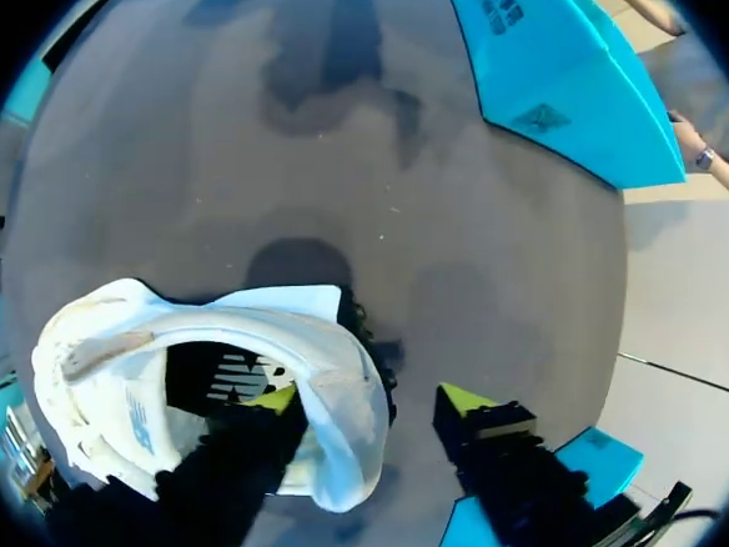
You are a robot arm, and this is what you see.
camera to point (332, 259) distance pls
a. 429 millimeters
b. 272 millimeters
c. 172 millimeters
c
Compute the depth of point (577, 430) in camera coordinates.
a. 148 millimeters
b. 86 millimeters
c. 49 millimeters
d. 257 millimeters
d
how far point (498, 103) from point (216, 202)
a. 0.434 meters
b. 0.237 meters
b
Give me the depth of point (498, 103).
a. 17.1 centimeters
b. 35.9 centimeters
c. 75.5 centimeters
a
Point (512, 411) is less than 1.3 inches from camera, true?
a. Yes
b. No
b
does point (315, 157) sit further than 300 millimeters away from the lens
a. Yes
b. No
b
